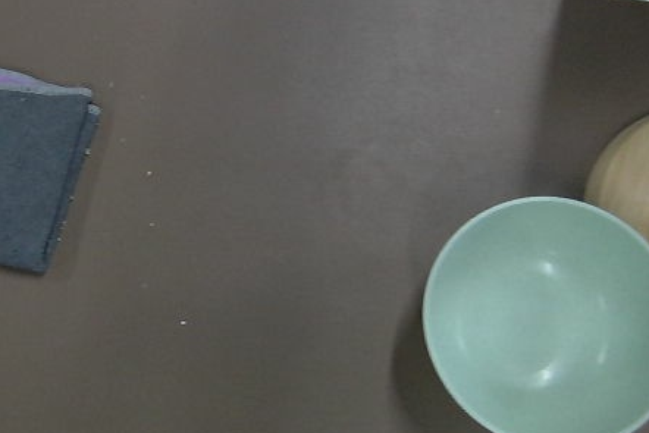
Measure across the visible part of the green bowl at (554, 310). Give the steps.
Actual size ~ 13.4 cm
Edge pixels: (459, 230), (648, 419)
Apparent size = sqrt((648 - 459)**2 + (419 - 230)**2) = 267 px
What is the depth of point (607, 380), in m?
0.38
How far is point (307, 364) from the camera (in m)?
0.42
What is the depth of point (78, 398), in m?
0.42
